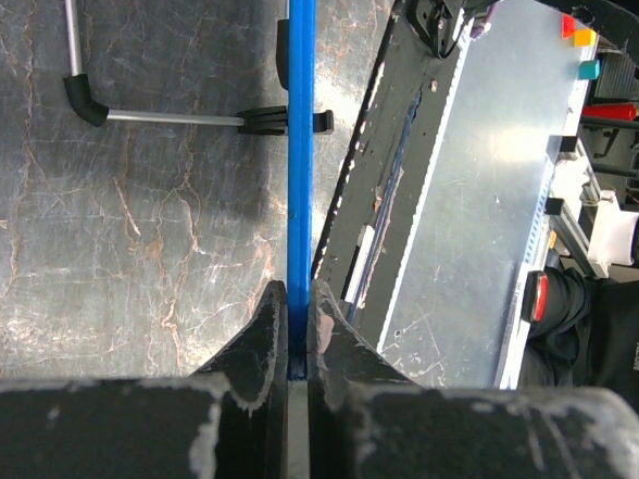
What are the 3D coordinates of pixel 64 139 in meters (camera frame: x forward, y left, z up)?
(0.219, 0.122, 0.048)

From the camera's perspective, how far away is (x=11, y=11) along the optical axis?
195 millimetres

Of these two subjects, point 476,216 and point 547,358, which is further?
point 547,358

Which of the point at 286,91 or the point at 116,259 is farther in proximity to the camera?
the point at 286,91

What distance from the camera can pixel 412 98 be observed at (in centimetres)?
43.9

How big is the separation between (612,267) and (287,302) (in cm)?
109.3

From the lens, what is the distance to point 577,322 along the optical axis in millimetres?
1053

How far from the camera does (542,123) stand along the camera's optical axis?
71.9 cm

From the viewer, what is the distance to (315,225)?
1.199 ft

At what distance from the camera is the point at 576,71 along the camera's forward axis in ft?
2.673

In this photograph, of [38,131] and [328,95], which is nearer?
[38,131]

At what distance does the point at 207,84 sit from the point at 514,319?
611mm

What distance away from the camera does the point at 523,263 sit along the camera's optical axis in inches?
28.92

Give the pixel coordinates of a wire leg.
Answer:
(164, 116)

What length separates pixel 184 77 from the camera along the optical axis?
10.30 inches

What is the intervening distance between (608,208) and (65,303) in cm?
103.8

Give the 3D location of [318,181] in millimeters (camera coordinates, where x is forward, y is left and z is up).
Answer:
(361, 1, 44)

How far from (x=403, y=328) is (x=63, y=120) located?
370mm
